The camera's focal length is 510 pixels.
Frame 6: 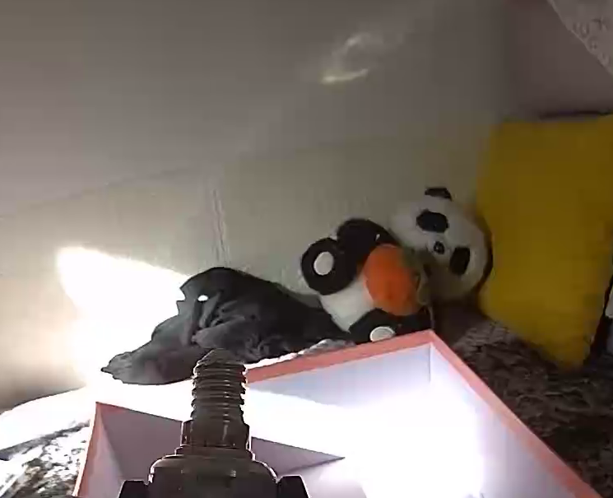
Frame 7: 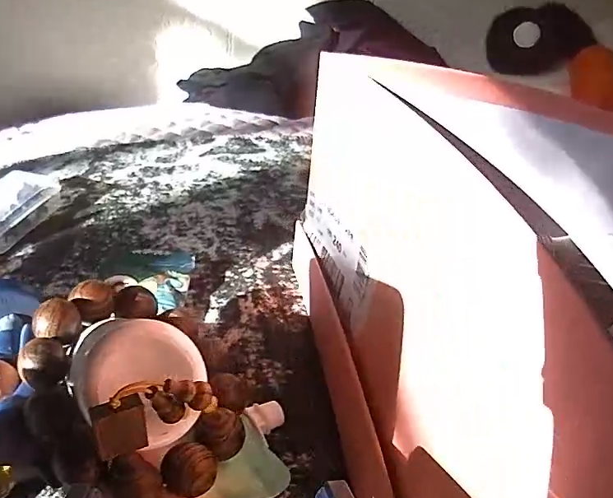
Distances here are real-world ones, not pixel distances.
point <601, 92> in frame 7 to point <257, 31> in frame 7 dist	0.404 meters
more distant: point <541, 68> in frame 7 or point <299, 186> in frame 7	point <541, 68> in frame 7
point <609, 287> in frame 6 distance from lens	0.610 meters
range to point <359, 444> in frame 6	0.490 meters
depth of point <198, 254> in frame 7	0.295 meters
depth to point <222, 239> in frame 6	0.836 meters
